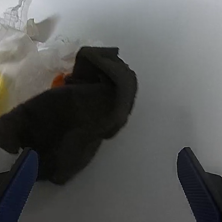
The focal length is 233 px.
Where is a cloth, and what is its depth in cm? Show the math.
Location: (76, 108)
Opposite edges: (46, 90), (96, 152)
Size in the image = sqrt((96 - 46)^2 + (152 - 90)^2) = 80 px
Actual size ≈ 5.7 cm
Distance = focal length * actual size / size in the image = 233 * 5.7 / 80 = 16.6 cm
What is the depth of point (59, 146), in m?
0.154
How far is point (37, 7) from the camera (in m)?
0.335
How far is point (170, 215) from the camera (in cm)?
15.9
